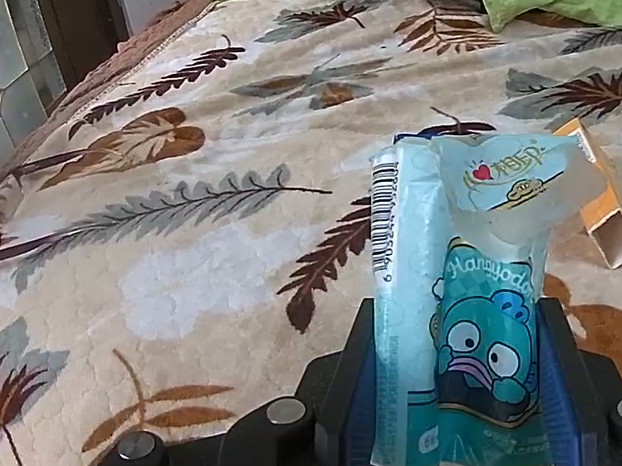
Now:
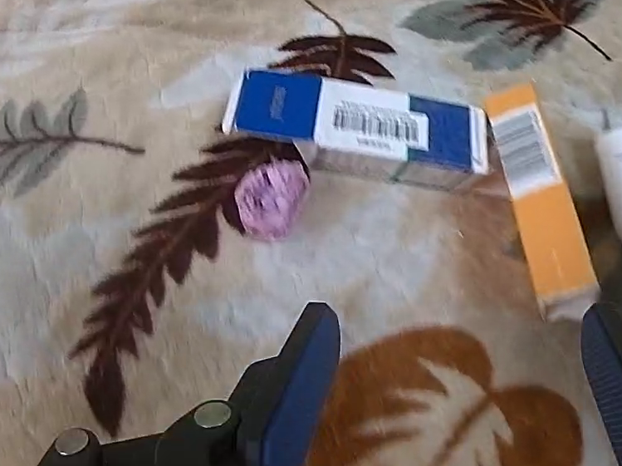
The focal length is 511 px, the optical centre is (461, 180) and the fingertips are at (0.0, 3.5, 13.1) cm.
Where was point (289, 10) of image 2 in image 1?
[421, 114]
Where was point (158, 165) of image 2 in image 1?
[342, 199]
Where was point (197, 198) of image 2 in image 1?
[369, 213]
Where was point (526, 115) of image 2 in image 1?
[574, 137]
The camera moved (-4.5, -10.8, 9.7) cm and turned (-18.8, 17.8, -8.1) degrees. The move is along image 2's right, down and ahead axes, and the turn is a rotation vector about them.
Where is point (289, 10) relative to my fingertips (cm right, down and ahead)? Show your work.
Same point in image 1: (421, 114)
Lens distortion: too large to triangulate
Depth by eye ≈ 27.2 cm
Right of the camera ≈ -9.9 cm
Down from the camera ≈ -9.8 cm
Offset = (right, down, depth) - fingertips = (-9.9, -9.8, 27.2) - (0.0, 3.5, 13.1) = (-9.9, -13.3, 14.1) cm
Would the fingertips close on that exact spot? no
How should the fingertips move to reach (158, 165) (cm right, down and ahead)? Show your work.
Same point in image 1: (342, 199)
Lens distortion: noticeable, but triangulation still works here
Corrected for the turn = (342, 199) rotated by (18.8, -17.8, 8.1) degrees = (154, -17)
Disparity in y = -17 - 165 = -182 px
Pixels from centre = -17 - 180 = -197 px
Depth = (focal length × move down - pixels from centre × move ahead) / disparity = (511 × (-10.8) - (-197) × 9.7) / (-182) = (-5518.8 - (-1910.9)) / (-182) = -3607.9 / (-182) = 19.8 cm
Right of the camera ≈ -13.4 cm
Down from the camera ≈ -0.7 cm
Offset = (right, down, depth) - fingertips = (-13.4, -0.7, 19.8) - (0.0, 3.5, 13.1) = (-13.4, -4.2, 6.7) cm
Would the fingertips close on that exact spot? no
